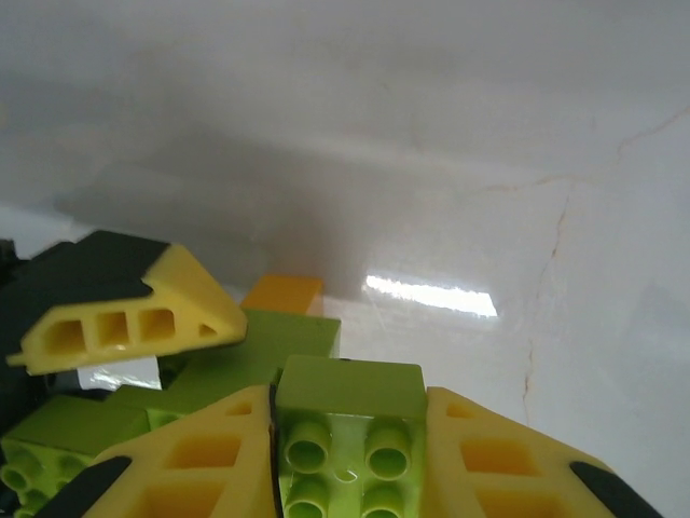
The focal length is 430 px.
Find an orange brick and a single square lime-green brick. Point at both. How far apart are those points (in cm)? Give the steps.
Orange brick: pixel (283, 294), depth ≈ 20.3 cm
Single square lime-green brick: pixel (350, 426), depth ≈ 8.0 cm
Offset across the image ≈ 3.4 cm
Depth offset = 20.3 - 8.0 = 12.3 cm
Total distance = √(offset across the image² + depth offset²) = √(3.4² + 12.3²) = 12.8 cm
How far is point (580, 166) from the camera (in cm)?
17.7
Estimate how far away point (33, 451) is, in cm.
11.8
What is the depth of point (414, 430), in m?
0.08
